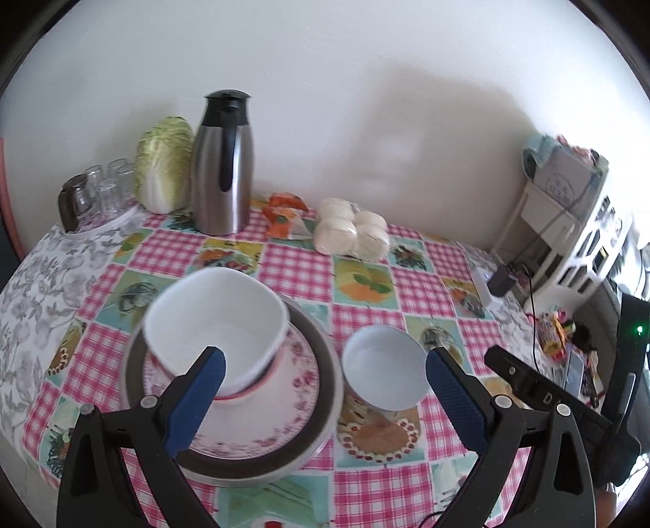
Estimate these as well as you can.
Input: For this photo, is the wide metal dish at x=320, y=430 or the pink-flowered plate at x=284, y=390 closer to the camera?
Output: The wide metal dish, by the look of it.
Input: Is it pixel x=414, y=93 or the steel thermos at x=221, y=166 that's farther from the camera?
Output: My answer is pixel x=414, y=93.
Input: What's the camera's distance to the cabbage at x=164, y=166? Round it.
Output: About 37 cm.
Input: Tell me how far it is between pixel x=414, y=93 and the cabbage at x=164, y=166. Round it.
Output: Best guess: 57 cm.
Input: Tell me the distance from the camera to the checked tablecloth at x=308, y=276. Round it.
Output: The checked tablecloth at x=308, y=276 sits about 42 cm away.
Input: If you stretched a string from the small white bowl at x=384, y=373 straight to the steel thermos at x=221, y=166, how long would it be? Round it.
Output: Close to 37 cm.
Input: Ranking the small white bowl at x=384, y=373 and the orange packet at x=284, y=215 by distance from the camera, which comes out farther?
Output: The orange packet, it's more distant.
